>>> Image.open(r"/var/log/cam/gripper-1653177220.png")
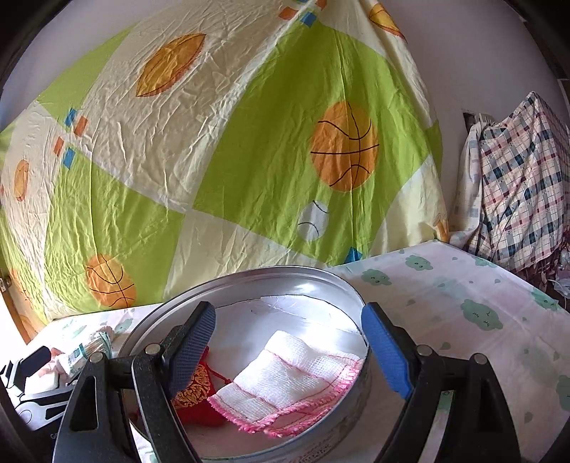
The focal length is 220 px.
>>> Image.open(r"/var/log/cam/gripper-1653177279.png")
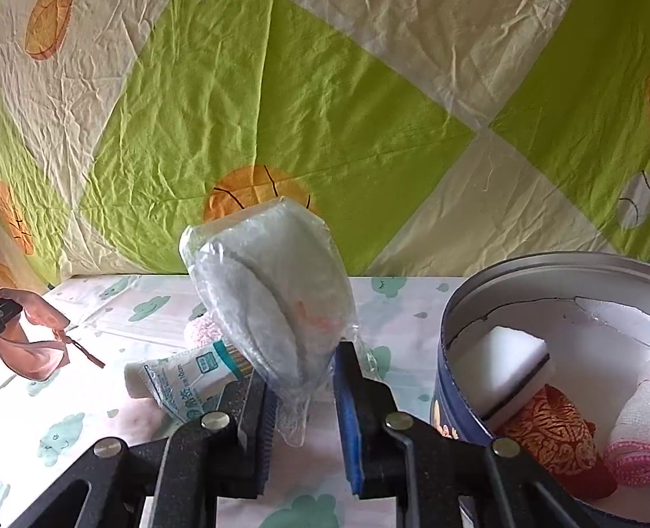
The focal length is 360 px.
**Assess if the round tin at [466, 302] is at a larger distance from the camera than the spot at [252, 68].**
No

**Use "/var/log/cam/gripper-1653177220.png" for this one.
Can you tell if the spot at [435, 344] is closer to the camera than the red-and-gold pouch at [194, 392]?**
No

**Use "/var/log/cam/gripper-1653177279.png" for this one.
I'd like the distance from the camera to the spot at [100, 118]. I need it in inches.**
Approx. 14.7 in

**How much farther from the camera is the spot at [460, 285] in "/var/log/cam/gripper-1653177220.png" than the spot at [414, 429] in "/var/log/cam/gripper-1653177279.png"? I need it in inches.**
6.7 in

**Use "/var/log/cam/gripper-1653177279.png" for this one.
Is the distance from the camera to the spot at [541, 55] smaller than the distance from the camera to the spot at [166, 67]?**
Yes

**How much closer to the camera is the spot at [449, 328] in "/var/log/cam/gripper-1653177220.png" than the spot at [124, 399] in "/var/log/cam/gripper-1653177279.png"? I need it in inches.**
3.1 in

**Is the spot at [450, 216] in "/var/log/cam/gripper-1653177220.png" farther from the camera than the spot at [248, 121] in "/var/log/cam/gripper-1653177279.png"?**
Yes

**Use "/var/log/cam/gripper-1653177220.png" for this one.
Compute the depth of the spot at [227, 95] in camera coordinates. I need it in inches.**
Approx. 11.5 in

